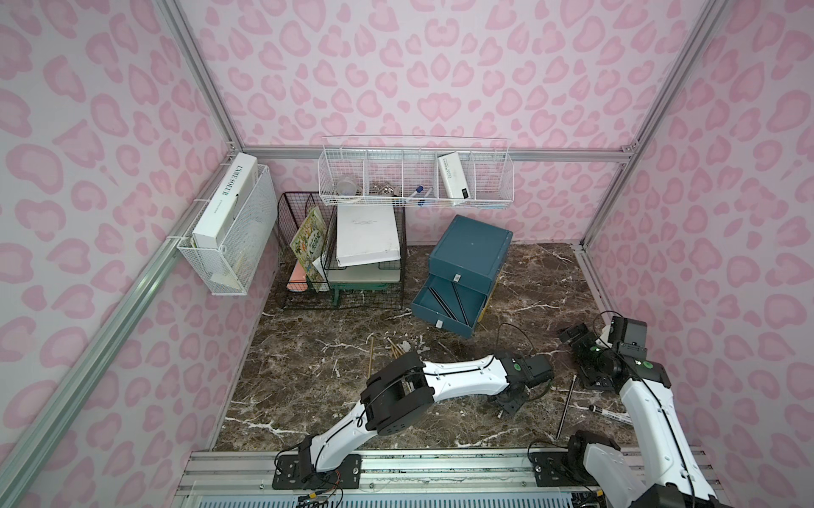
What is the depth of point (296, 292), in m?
1.08
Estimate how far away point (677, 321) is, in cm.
85.3
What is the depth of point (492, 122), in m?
0.93
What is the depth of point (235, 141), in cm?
91.6
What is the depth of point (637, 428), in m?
0.50
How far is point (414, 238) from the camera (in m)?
1.25
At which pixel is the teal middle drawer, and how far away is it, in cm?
(458, 307), 94.7 cm
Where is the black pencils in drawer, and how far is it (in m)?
(444, 306), 0.952 m
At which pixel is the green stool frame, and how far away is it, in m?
(336, 287), 0.977 m
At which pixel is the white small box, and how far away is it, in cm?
(451, 164), 92.9 cm
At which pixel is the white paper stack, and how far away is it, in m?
(367, 233), 0.925 m
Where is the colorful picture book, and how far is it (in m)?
(309, 244), 1.013 m
